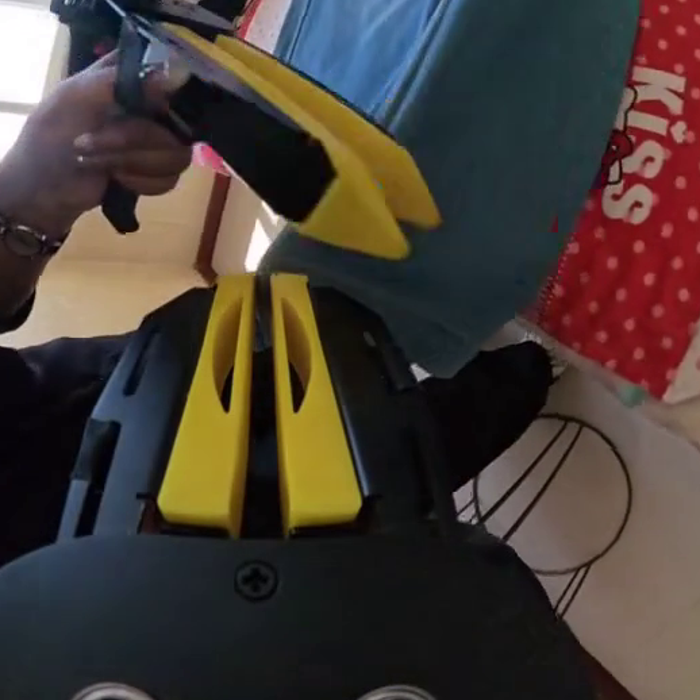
measured depth of the point at (343, 468) = 2.8 inches
distance between the point at (38, 46) and the point at (545, 426) = 85.0 inches
camera depth of the point at (96, 226) = 51.7 inches
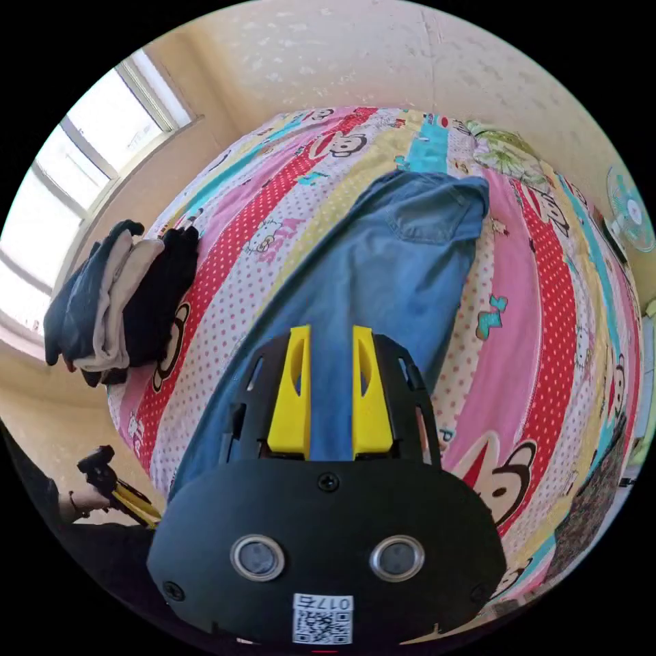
measured depth of the point at (304, 242) = 10.9 inches
distance between the point at (233, 231) and the point at (291, 247) = 6.3 inches
camera depth of the point at (251, 222) = 12.7 inches
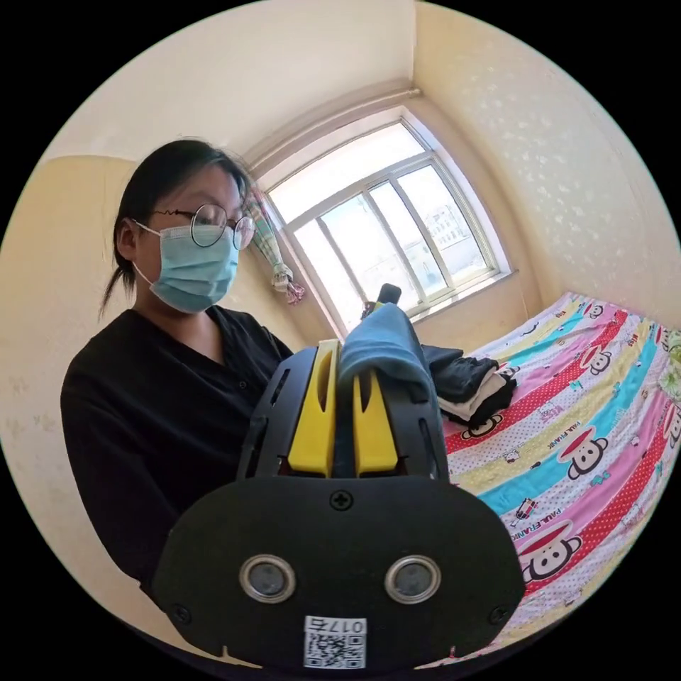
measured depth of the point at (270, 267) = 64.1 inches
distance between the point at (411, 420) and the point at (428, 226) = 77.9 inches
camera depth of the point at (468, 211) = 52.5 inches
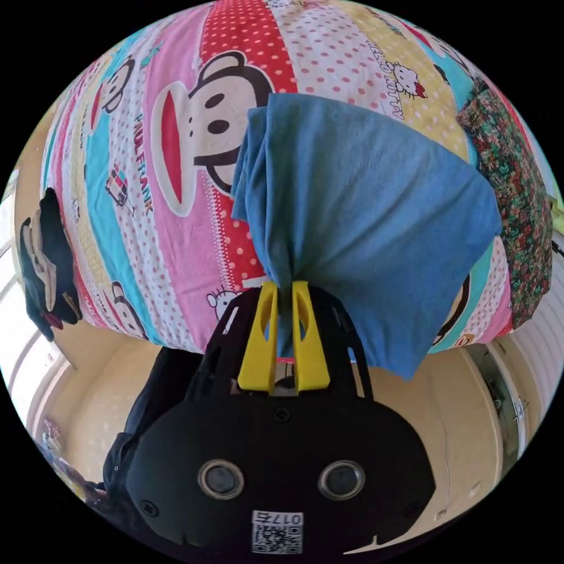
measured depth of the point at (311, 267) = 4.8 inches
distance between the point at (227, 181) and the point at (202, 222) = 1.6 inches
camera depth of the point at (202, 222) = 5.0 inches
